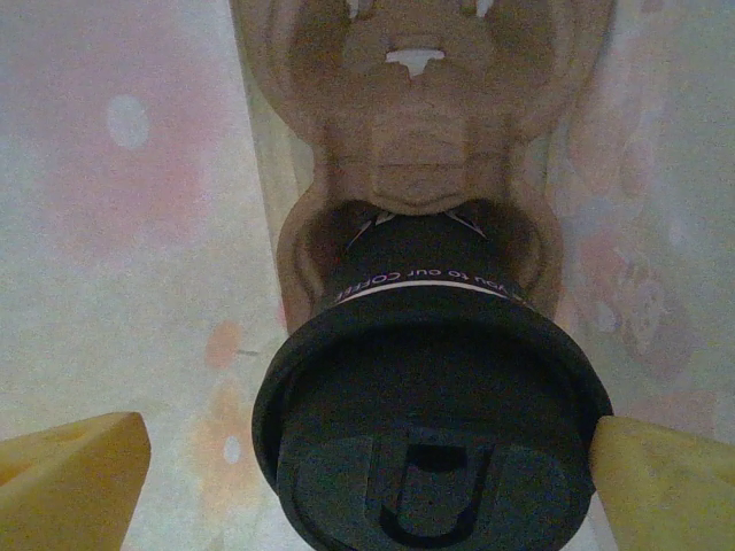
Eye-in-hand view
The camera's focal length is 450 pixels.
How far away does the brown cardboard tray @ column 419, row 139 sit from the point where this was shot, in centimetres? Tell me briefly.

Maybe 14.3 centimeters.

Next, the distance between the brown cardboard tray @ column 419, row 139 and the spot at column 117, row 503. (Unit: centimetres) Answer in a sentence.

The distance is about 12.2 centimeters.

Need depth of the spot at column 440, row 346 from the camera. (Unit: centimetres) Tell me briefly.

Roughly 10.1 centimeters from the viewpoint.

For the log: distance between the spot at column 20, row 522 and the spot at column 440, row 137, in centimetres? Answer in a sentence.

I'd say 13.3 centimeters.

From where this photo was taken, how far away is the spot at column 440, row 137, in centimetres? Tell me briefly.

About 14.3 centimeters from the camera.

In this picture, how far from the camera is the spot at column 117, row 503, in centimetres? Tell me briefly.

Roughly 8.5 centimeters from the viewpoint.

Is the spot at column 31, row 484 more distant from the camera than 9 centimeters? Write 1 for yes and 0 for no.

0

